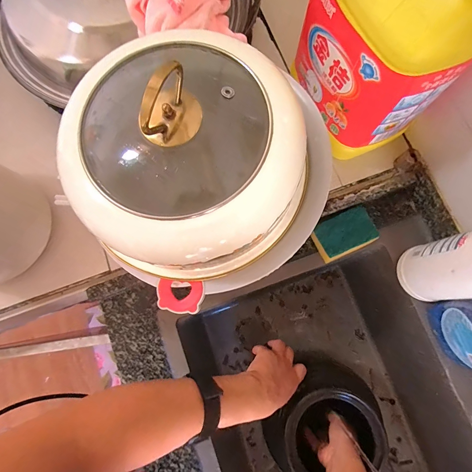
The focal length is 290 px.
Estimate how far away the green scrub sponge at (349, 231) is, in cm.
44.7
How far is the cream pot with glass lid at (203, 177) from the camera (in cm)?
24.9
